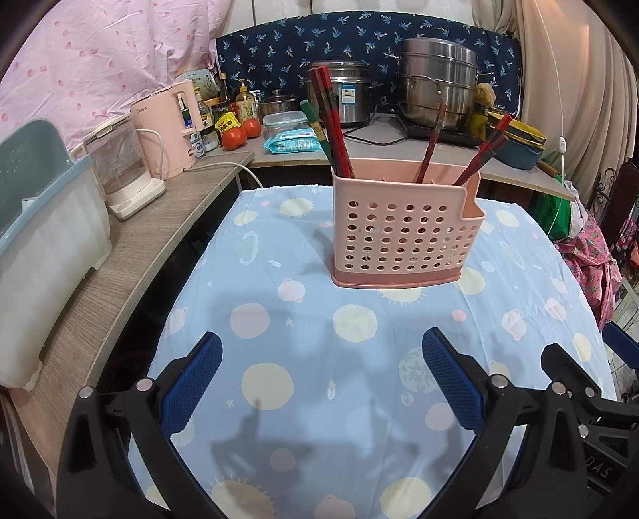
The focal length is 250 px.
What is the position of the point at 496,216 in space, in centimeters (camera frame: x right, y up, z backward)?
(36.7, 8.8, -41.2)

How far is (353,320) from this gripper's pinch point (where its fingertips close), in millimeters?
148

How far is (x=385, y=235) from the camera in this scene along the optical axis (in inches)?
9.91

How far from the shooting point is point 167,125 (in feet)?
1.492

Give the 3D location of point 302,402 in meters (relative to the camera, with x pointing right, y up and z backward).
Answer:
(-0.017, -0.137, -0.206)

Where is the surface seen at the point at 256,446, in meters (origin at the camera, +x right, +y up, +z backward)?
(-0.059, -0.173, -0.172)

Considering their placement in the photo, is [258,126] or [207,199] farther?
[258,126]

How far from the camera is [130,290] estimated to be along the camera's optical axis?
0.257 meters

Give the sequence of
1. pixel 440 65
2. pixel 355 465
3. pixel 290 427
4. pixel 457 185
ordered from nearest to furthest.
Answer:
pixel 355 465
pixel 290 427
pixel 457 185
pixel 440 65

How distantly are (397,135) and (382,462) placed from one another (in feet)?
2.769

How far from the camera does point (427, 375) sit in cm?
21.5

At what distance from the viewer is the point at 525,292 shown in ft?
0.894

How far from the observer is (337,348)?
0.808 ft

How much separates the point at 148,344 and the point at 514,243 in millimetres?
812

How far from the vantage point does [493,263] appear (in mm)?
319

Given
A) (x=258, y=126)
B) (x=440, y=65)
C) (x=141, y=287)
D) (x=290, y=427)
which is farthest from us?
(x=258, y=126)

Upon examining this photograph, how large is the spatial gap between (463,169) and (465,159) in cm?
44.9

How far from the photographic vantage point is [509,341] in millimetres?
224

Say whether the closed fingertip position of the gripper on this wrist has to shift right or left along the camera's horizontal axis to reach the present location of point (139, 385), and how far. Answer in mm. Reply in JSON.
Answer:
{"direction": "left", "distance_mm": 63}

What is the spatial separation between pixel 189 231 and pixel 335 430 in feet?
1.328

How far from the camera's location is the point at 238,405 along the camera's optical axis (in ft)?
0.662

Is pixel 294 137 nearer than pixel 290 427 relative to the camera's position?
No

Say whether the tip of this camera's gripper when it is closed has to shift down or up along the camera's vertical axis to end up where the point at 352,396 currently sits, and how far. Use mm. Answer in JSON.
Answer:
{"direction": "down", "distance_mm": 97}

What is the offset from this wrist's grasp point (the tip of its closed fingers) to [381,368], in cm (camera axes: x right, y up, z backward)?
(6.2, -7.6, -9.7)

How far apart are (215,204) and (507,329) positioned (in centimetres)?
56.7

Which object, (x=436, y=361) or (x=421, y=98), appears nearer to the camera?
(x=436, y=361)

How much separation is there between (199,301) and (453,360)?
303mm
